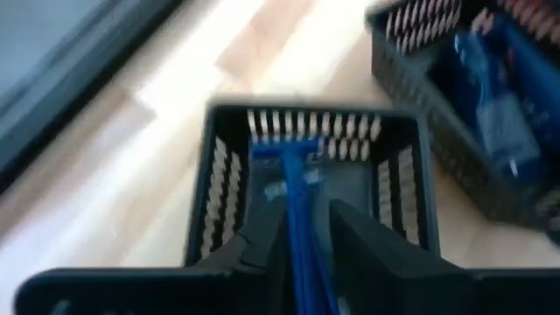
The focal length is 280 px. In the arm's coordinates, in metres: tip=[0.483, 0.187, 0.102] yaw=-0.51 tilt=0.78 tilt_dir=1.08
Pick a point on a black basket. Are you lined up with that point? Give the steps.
Black basket: pixel (222, 175)
Spot straight below the gripper: (302, 234)
Error right in the image ≈ -0.046 m
Error up in the image ≈ 0.031 m
Image right, in the arm's axes = (cos(yaw), sin(yaw)) = (cos(-0.51), sin(-0.51)) = (0.873, -0.488)
Image up, in the arm's axes = (-sin(yaw), cos(yaw)) = (0.488, 0.873)
Move = error right * image right + error up * image up = -0.046 * (0.873, -0.488) + 0.031 * (0.488, 0.873) = (-0.025, 0.050) m
Goal = tip + move = (0.483, 0.187) + (-0.025, 0.050) = (0.458, 0.237) m
Distance to move = sqrt((-0.025)^2 + 0.050^2) = 0.056 m
Lined up (within 0.02 m)? 0.056 >= 0.02, so no
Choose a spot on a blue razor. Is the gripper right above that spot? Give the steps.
Blue razor: pixel (297, 201)
Spot straight below the gripper: (302, 234)
Error right in the image ≈ -0.003 m
Error up in the image ≈ 0.018 m
Image right, in the arm's axes = (cos(yaw), sin(yaw)) = (cos(-0.51), sin(-0.51)) = (0.873, -0.488)
Image up, in the arm's axes = (-sin(yaw), cos(yaw)) = (0.488, 0.873)
Move = error right * image right + error up * image up = -0.003 * (0.873, -0.488) + 0.018 * (0.488, 0.873) = (0.006, 0.017) m
Goal = tip + move = (0.483, 0.187) + (0.006, 0.017) = (0.489, 0.204) m
Distance to move = sqrt(0.006^2 + 0.017^2) = 0.018 m
Lined up (within 0.02 m)? 0.018 < 0.02, so yes
